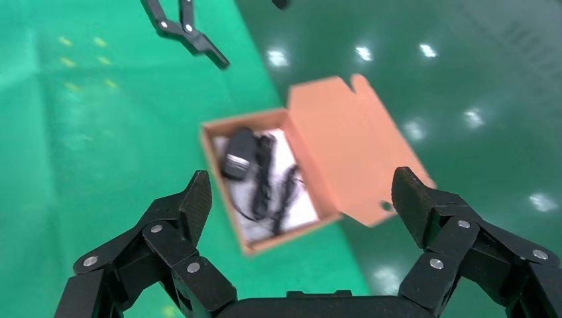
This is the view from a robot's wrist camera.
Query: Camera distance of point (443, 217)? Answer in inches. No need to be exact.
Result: 4in
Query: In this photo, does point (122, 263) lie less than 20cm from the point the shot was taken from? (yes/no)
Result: yes
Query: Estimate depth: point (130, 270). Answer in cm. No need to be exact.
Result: 9cm
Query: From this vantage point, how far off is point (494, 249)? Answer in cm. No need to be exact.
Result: 9cm
